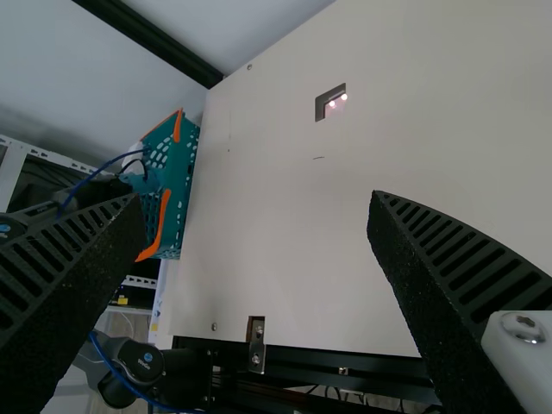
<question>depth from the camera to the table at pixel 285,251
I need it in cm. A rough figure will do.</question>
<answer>53 centimetres</answer>
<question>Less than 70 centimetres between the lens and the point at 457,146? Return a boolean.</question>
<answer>true</answer>
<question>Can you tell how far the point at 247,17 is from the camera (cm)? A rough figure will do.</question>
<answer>73 centimetres</answer>
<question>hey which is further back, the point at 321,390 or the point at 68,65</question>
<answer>the point at 68,65</answer>
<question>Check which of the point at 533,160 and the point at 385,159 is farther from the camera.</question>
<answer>the point at 385,159</answer>
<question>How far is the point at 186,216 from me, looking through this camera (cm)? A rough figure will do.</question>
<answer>78 centimetres</answer>
